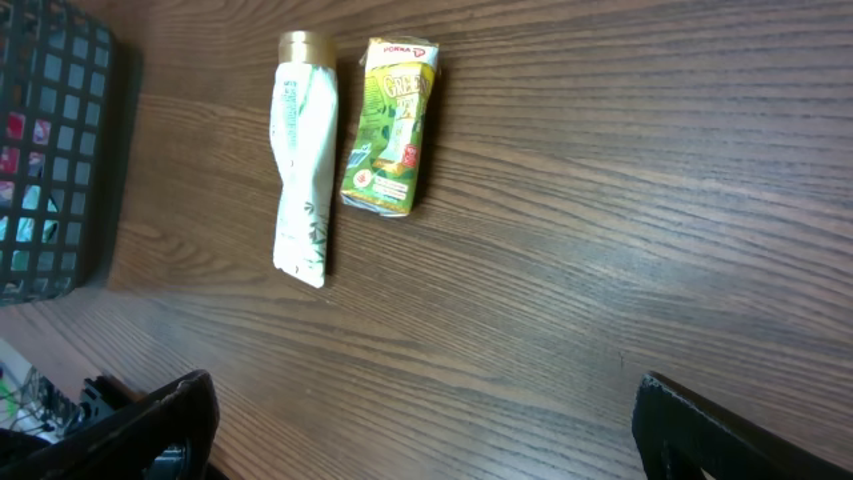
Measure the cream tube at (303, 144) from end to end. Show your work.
Physical size ≈ 21.0 cm
Endpoints: (303, 32), (303, 280)
Size in pixels = 280 - 32 = 248 px
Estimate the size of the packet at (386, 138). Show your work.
Physical size ≈ 13.2 cm
Endpoints: (373, 211), (406, 38)
Size in pixels = √((406 - 373)² + (211 - 38)²) = 176 px
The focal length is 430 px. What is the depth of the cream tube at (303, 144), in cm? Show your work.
Depth = focal length · physical size / size in pixels = 430 · 21.0 / 248 = 36.4 cm
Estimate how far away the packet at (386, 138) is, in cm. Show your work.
Depth = focal length · physical size / size in pixels = 430 · 13.2 / 176 = 32.2 cm
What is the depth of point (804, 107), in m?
0.244
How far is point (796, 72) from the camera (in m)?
0.247
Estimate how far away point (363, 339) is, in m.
0.370
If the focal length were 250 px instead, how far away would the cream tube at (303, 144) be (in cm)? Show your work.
Depth = focal length · physical size / size in pixels = 250 · 21.0 / 248 = 21.2 cm
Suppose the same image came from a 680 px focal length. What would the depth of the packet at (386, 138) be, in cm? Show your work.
Depth = focal length · physical size / size in pixels = 680 · 13.2 / 176 = 51.0 cm
